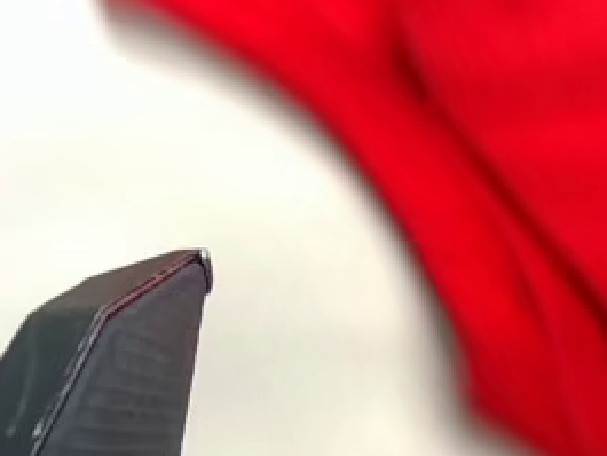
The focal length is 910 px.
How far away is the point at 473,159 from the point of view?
0.199 meters

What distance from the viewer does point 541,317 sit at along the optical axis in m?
0.185

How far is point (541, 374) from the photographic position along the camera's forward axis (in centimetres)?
18.1

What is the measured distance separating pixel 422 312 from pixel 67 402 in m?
0.126

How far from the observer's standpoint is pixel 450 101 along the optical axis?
202mm

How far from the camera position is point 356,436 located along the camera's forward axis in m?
0.175

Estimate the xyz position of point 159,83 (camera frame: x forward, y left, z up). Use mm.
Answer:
(209, 32, 33)

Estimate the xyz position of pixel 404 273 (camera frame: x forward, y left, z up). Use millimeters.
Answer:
(191, -22, -10)

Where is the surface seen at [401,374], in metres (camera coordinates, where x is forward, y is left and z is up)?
(0.181, -0.020, -0.029)

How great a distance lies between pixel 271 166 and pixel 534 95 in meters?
0.063

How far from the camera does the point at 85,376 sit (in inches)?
2.78

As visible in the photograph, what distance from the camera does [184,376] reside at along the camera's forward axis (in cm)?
9.6

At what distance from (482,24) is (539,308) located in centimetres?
7.0

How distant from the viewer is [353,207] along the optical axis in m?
0.197

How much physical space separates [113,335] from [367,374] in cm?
11.0

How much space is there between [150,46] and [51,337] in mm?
148

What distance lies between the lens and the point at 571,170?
0.642 feet
